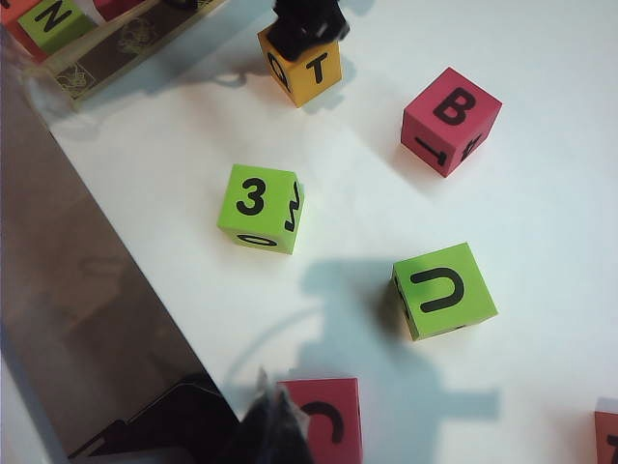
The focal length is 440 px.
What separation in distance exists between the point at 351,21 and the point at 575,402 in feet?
1.22

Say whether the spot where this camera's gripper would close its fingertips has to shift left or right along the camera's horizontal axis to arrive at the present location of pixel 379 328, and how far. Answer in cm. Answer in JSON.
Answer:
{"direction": "right", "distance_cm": 5.9}

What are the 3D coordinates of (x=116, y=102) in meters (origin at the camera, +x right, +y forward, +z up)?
(-0.194, 0.433, 0.125)

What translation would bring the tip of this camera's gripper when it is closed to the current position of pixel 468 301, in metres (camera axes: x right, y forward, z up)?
(0.108, 0.188, -0.008)

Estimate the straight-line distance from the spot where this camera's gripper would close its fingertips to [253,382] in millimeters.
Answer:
252

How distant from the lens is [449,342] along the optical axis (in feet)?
1.06

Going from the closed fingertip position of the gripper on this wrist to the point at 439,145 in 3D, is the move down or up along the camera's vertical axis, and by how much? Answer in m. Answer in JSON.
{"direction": "up", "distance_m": 0.101}

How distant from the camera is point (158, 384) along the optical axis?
1.10 metres

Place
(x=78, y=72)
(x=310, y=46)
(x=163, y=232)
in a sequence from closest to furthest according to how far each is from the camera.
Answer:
(x=310, y=46), (x=163, y=232), (x=78, y=72)

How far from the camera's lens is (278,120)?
1.323 feet

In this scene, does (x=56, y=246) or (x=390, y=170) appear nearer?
(x=390, y=170)

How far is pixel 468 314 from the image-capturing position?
0.28m

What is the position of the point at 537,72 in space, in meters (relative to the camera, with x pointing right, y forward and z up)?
(0.194, 0.384, 0.137)

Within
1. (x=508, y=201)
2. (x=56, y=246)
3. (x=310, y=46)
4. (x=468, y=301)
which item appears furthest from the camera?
(x=56, y=246)

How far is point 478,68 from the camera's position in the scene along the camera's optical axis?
39.4cm

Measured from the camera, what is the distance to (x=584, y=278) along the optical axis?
326mm

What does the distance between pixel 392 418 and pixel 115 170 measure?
319mm

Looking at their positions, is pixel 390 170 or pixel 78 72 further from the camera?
pixel 78 72

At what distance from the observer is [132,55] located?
0.44 m

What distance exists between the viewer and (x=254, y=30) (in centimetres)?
43.9

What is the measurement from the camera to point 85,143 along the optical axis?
0.42 metres

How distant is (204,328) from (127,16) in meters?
0.29

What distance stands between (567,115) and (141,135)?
14.88 inches

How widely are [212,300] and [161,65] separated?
0.25 metres

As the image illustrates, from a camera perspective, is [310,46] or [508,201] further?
[508,201]

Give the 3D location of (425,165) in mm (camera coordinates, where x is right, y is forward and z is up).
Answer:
(93, 371, 54)

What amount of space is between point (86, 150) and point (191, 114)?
106 mm
